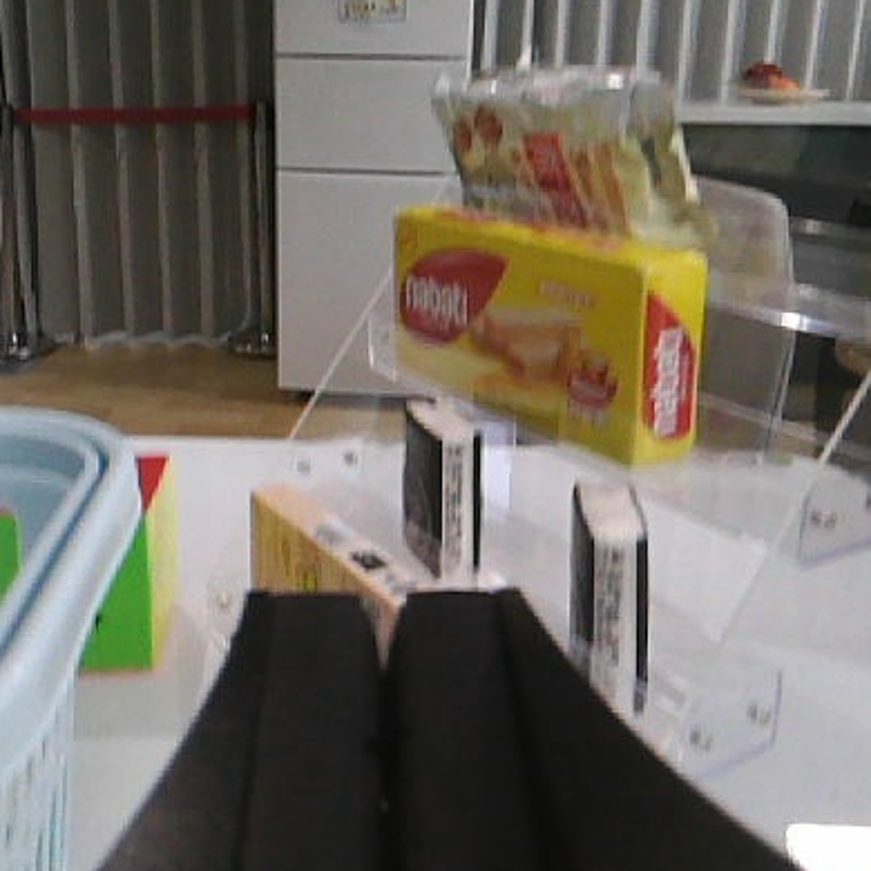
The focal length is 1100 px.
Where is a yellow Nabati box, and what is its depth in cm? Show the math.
Position in the image: (561, 329)
Endpoints: (528, 423), (563, 231)
Size in the image = sqrt((563 - 528)**2 + (423 - 231)**2) = 195 px
Actual size ~ 9.5 cm
Depth = focal length * actual size / size in the image = 1100 * 9.5 / 195 = 53.6 cm
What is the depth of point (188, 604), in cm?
66.6
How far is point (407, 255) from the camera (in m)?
0.605
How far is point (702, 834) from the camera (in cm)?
7.4
